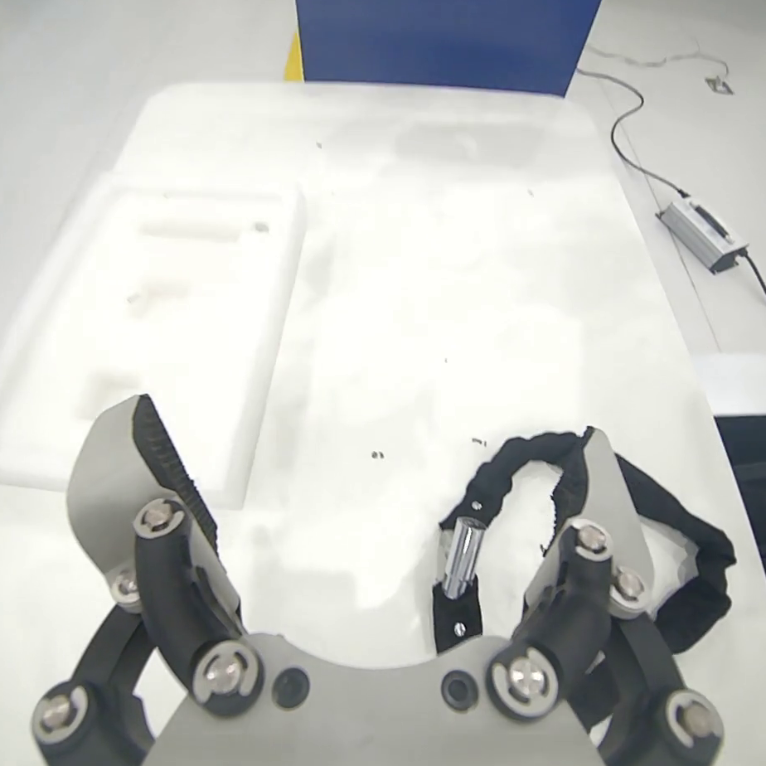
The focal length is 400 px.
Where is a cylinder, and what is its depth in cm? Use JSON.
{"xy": [463, 558], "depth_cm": 24.2}
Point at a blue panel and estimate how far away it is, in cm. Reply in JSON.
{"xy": [452, 23], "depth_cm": 51.3}
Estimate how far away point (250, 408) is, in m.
0.295
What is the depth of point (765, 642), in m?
0.256
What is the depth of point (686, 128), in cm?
159.7
